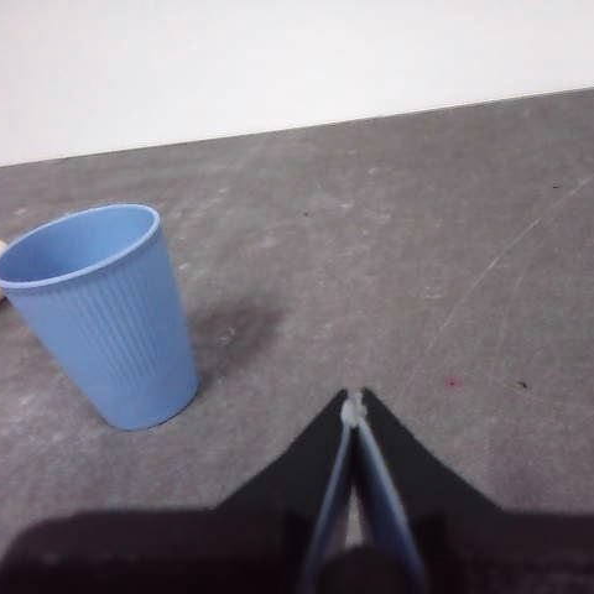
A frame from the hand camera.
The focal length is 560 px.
Tip to tip, the cup measures about twelve centimetres.
